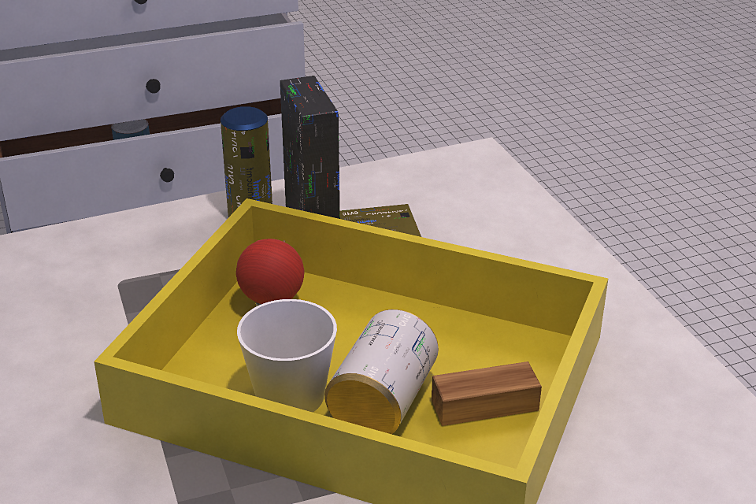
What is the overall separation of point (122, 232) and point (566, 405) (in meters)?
0.576

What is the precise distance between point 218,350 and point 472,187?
427 mm

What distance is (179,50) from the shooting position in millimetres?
2204

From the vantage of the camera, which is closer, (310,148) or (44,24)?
(310,148)

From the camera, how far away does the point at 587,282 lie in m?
1.145

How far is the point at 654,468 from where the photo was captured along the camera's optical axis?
1.035 m

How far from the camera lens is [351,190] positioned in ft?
4.680

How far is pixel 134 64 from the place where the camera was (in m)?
2.188

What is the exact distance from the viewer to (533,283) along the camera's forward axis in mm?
1170

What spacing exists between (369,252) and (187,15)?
1.134m

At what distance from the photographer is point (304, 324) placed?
1105 millimetres

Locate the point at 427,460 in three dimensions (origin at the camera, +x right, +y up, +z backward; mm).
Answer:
(40, -170, -945)

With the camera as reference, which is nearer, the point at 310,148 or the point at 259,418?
the point at 259,418

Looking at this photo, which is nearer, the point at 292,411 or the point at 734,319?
the point at 292,411

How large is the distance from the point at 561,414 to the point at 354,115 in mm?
2056

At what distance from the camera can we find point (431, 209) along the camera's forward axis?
1.392 metres

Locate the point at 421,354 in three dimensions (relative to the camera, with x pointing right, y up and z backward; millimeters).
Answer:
(40, -95, -1073)
